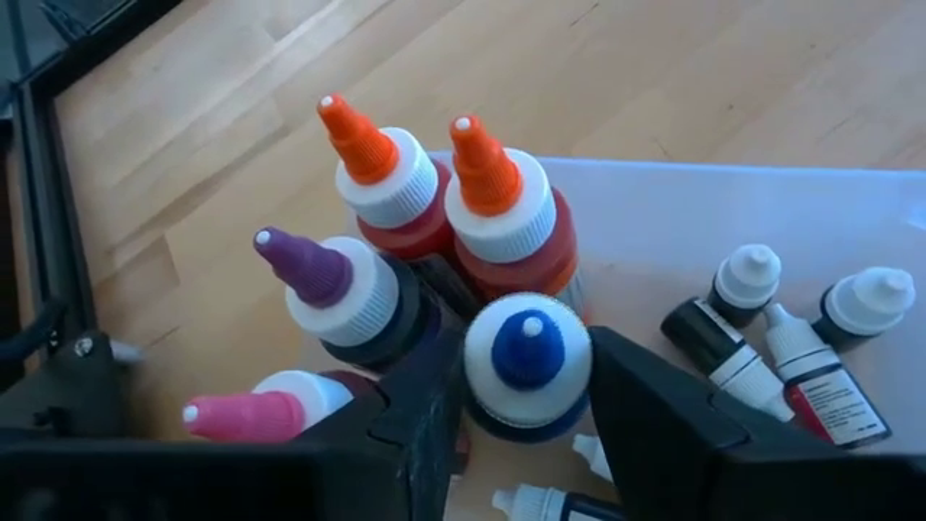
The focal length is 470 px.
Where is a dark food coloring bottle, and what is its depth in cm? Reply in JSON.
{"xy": [362, 304], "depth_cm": 11.8}
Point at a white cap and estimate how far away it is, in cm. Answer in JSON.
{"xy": [870, 298], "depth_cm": 13.5}
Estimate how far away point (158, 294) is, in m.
0.281
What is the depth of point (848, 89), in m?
0.204
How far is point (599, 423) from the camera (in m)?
0.094
